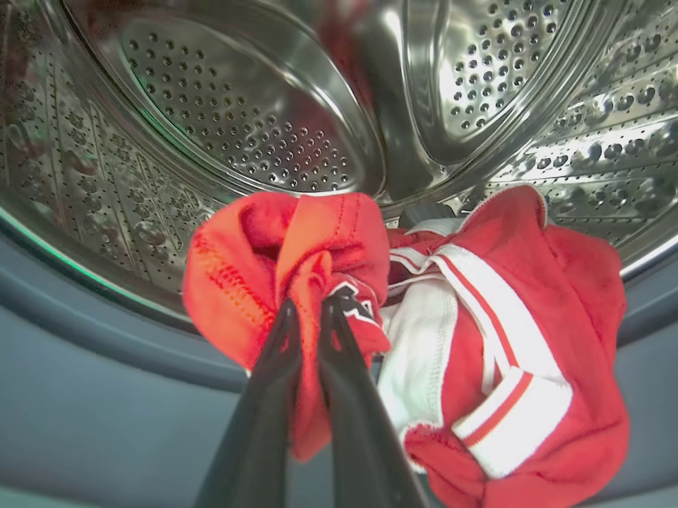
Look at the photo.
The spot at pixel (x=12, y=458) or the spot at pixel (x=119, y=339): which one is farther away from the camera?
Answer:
the spot at pixel (x=119, y=339)
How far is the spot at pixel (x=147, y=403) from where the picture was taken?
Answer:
~137 mm
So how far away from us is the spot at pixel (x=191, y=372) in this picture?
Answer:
~158 mm
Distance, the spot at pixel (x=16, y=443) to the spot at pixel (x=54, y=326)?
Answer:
~53 mm
